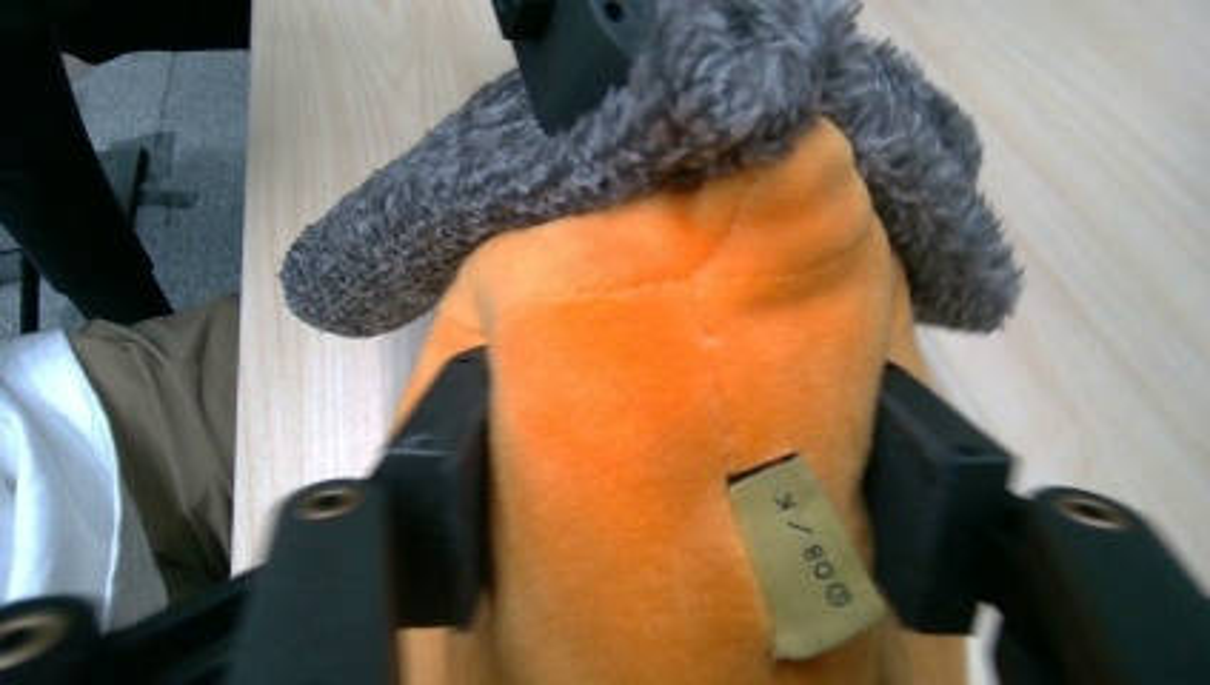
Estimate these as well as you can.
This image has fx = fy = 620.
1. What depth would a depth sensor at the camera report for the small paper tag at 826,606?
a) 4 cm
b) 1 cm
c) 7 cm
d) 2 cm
c) 7 cm
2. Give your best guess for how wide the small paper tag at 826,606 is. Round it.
1 cm
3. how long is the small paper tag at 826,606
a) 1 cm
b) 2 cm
b) 2 cm
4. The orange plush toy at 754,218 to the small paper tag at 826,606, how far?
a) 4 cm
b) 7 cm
a) 4 cm
